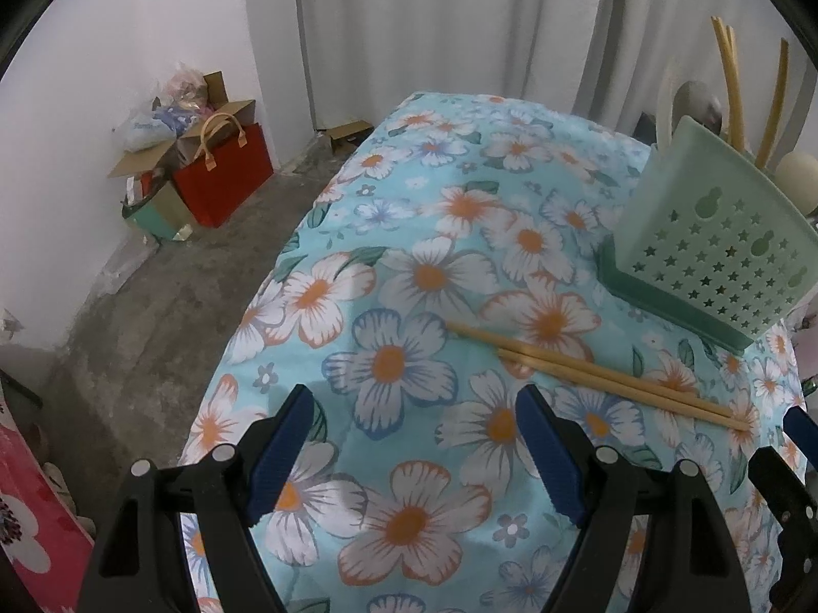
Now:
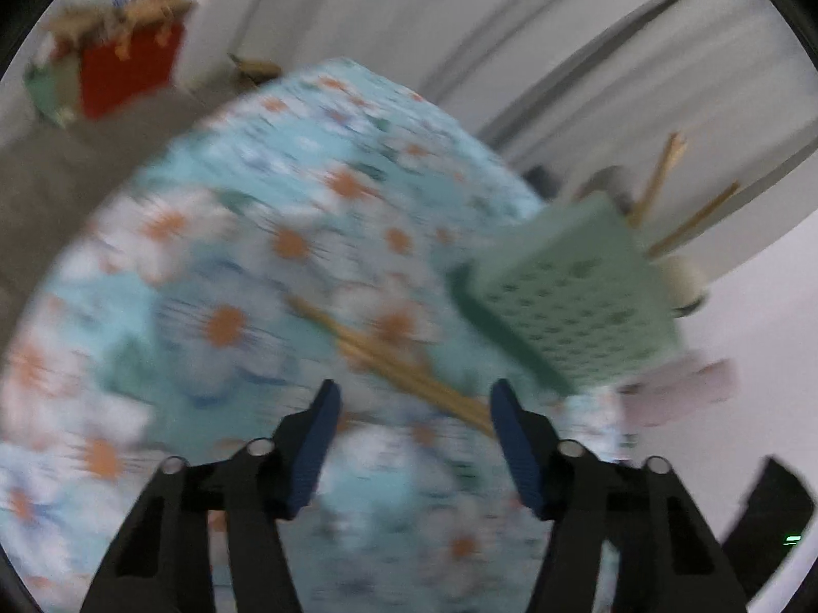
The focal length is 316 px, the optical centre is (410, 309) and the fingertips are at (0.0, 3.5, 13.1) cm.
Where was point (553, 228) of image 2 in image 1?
[665, 173]
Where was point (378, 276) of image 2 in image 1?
[521, 281]
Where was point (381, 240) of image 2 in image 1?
[514, 245]
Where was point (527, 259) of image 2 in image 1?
[654, 216]
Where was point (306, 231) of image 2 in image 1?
[439, 261]
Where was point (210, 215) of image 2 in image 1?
[349, 274]
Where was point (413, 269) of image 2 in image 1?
[552, 263]
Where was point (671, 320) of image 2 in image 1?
[811, 228]
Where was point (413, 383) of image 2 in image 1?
[579, 376]
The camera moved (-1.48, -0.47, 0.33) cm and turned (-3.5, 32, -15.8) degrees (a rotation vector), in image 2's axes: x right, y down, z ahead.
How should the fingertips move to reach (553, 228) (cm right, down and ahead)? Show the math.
Match in image 1: (665, 173)
Lens distortion: too large to triangulate
Depth ≈ 18.1 cm
Right of the camera ≈ 9.1 cm
Down from the camera ≈ -5.1 cm
From the fingertips = (right, down, depth) - fingertips = (9.1, -5.1, 18.1) - (0.0, 3.5, 13.1) = (9.1, -8.6, 5.0) cm
Between the fingers? no
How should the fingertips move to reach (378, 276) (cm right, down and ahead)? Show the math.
Match in image 1: (521, 281)
Lens distortion: too large to triangulate
Depth ≈ 17.8 cm
Right of the camera = (x - centre x) · depth / focal length = (378 - 410) · 17.8 / 316 = -1.8 cm
Down from the camera = (y - centre y) · depth / focal length = (276 - 309) · 17.8 / 316 = -1.9 cm
From the fingertips = (right, down, depth) - fingertips = (-1.8, -1.9, 17.8) - (0.0, 3.5, 13.1) = (-1.8, -5.4, 4.7) cm
Between the fingers? no
